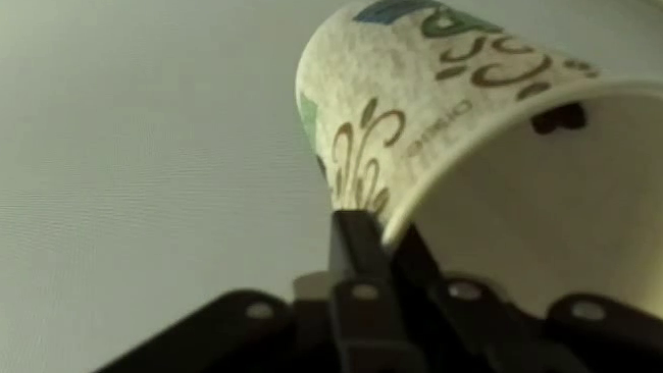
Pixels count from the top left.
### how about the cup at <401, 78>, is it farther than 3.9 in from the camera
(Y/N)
Y.

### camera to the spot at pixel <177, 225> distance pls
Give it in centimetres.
51.1 cm, roughly.

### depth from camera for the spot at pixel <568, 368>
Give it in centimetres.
Estimated at 10.4 cm.

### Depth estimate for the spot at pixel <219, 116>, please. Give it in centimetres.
Its depth is about 61.5 cm.

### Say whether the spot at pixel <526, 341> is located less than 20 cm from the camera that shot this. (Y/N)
Y.

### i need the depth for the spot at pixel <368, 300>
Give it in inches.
Its depth is about 5.0 in.

